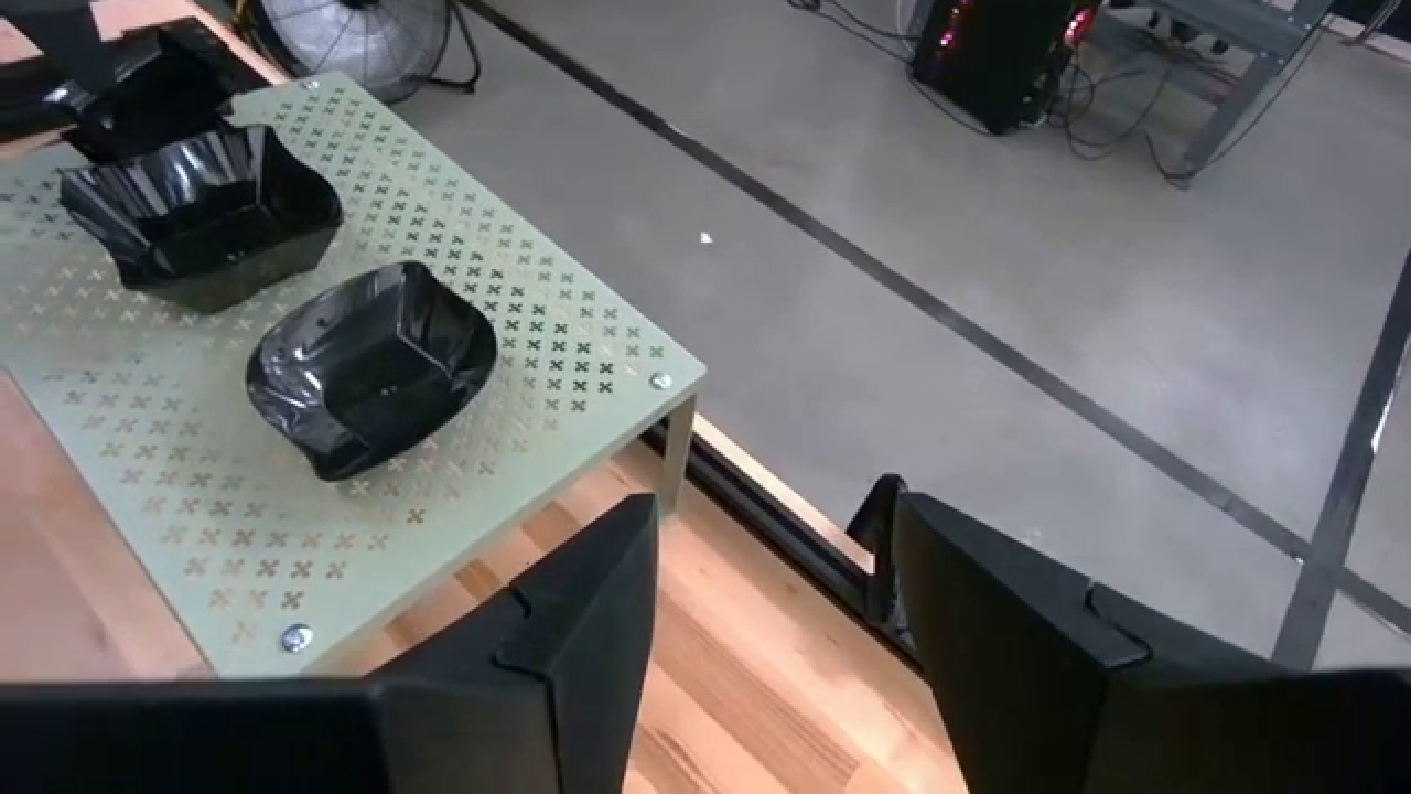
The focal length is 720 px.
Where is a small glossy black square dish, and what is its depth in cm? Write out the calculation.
Location: (369, 367)
Edges: (280, 433), (460, 298)
Span in the image = sqrt((460 - 280)^2 + (433 - 298)^2) = 225 px
Real span ≈ 8.8 cm
Depth = focal length * real span / span in the image = 720 * 8.8 / 225 = 28.2 cm
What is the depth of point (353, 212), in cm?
36.2
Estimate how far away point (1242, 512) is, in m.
1.677
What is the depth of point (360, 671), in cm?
35.6
